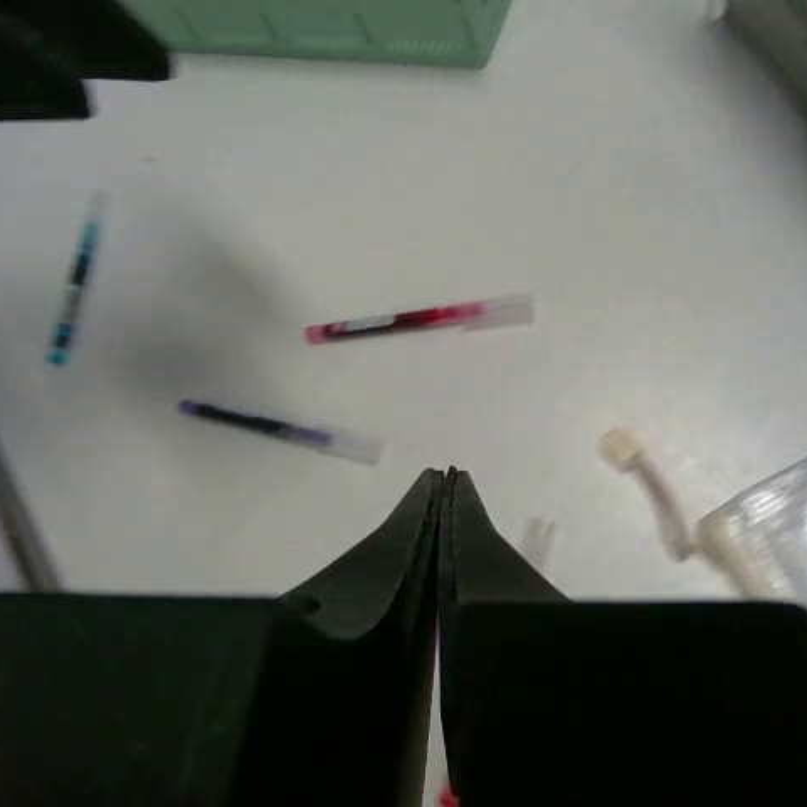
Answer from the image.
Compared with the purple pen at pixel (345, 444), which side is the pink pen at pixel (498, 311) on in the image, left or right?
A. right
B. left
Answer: A. right
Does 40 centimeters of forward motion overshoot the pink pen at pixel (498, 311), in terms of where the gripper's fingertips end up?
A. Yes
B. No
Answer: A. Yes
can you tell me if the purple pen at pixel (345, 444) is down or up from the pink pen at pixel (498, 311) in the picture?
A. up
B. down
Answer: B. down
